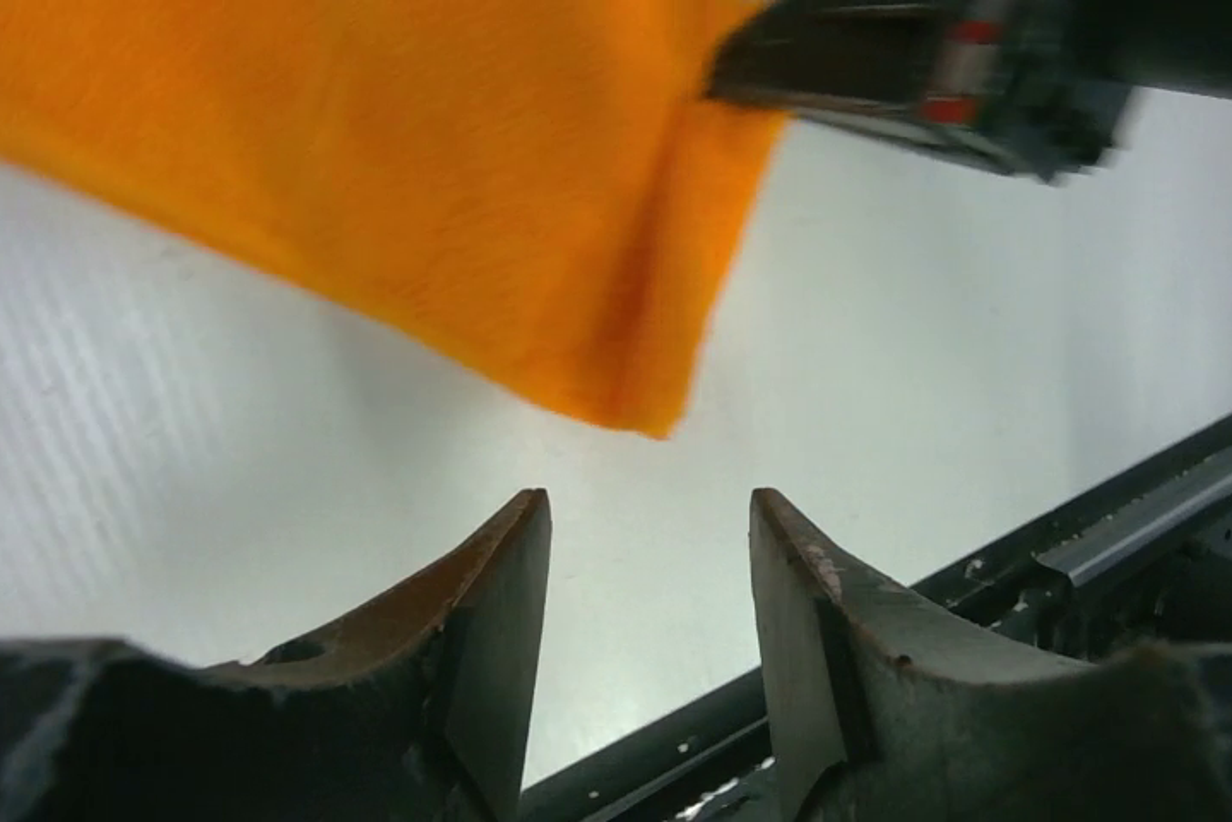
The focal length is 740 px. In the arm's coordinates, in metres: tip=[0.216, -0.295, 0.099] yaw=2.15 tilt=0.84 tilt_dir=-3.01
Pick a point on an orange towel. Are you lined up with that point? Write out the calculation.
Orange towel: pixel (435, 189)
Where the gripper would land if lowered vertically: (529, 439)
Error right in the image ~ -0.026 m
Error up in the image ~ 0.071 m
Image right, in the arm's axes = (cos(yaw), sin(yaw)) = (cos(2.15), sin(2.15)) = (-0.547, 0.837)
Image up, in the arm's axes = (-sin(yaw), cos(yaw)) = (-0.837, -0.547)
Move = error right * image right + error up * image up = -0.026 * (-0.547, 0.837) + 0.071 * (-0.837, -0.547) = (-0.045, -0.061) m
Goal = tip + move = (0.216, -0.295) + (-0.045, -0.061) = (0.171, -0.356) m
Distance to move = sqrt((-0.045)**2 + (-0.061)**2) = 0.076 m
Lined up (within 0.02 m)? 0.076 >= 0.02, so no
